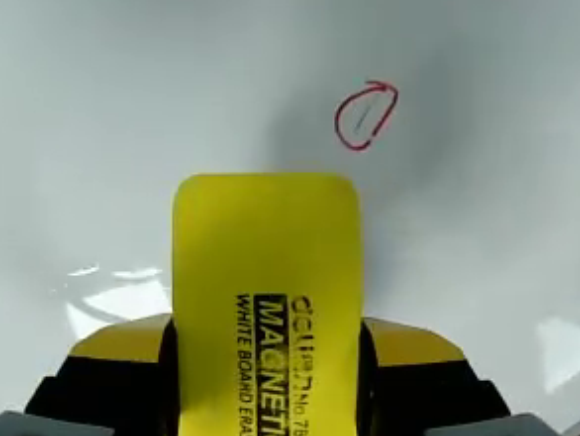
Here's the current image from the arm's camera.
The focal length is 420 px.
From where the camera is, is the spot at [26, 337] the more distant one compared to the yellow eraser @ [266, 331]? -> yes
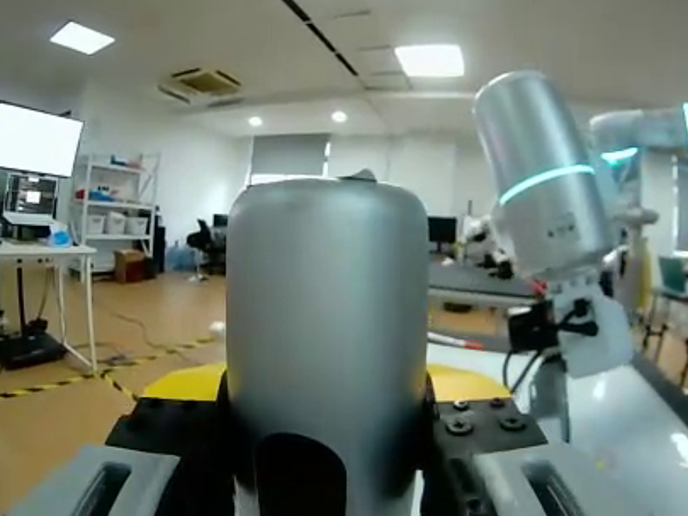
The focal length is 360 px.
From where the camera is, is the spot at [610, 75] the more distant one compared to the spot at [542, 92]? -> yes
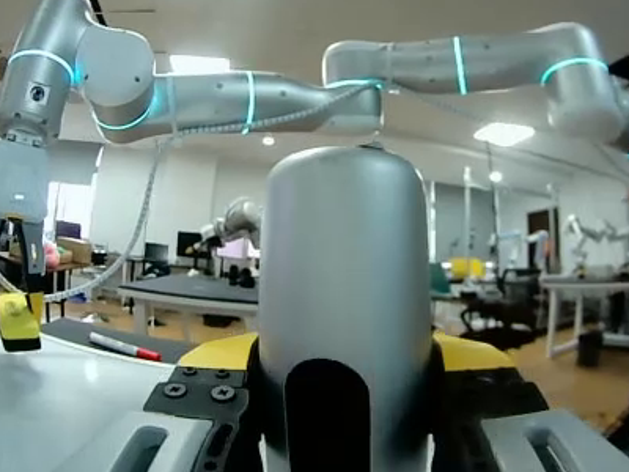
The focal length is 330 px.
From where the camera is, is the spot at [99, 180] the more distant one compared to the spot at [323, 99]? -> yes
